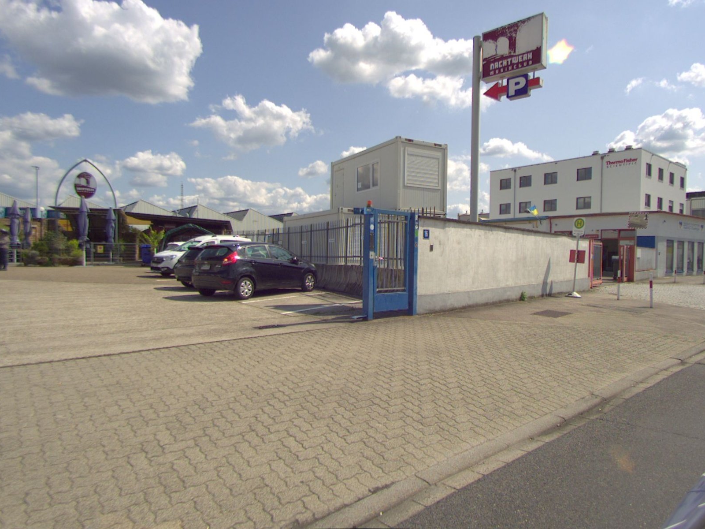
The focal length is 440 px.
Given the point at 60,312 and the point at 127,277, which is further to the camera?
the point at 127,277

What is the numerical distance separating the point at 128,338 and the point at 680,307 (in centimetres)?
1421

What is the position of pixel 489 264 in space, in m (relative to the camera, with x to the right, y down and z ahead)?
(3.48, 0.00, 11.00)

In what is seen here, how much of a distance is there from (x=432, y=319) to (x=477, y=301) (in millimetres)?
2478

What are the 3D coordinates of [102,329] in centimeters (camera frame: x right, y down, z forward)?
(-400, 99, 715)

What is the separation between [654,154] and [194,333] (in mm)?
60866

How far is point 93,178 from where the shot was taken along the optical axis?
34.7 m

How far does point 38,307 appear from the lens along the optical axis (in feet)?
30.5

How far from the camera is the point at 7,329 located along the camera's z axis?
22.8 ft

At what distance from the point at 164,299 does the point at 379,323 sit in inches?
245

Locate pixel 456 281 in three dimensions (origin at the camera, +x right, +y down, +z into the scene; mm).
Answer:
(2369, 361, 9844)

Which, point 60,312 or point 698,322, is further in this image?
point 698,322

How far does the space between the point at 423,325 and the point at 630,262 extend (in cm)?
2156

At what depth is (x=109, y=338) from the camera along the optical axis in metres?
6.38

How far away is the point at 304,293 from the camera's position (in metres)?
12.8

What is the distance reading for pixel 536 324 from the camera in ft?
28.1

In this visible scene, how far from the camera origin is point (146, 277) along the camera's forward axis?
1856 cm

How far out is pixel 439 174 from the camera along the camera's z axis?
17.5 m

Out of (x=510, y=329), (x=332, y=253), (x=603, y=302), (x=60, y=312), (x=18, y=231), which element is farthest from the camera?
(x=18, y=231)

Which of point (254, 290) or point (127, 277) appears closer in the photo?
point (254, 290)

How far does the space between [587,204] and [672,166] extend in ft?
40.9

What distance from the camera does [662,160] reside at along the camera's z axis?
5313cm

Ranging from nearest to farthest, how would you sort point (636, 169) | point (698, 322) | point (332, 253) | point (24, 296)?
point (698, 322) → point (24, 296) → point (332, 253) → point (636, 169)
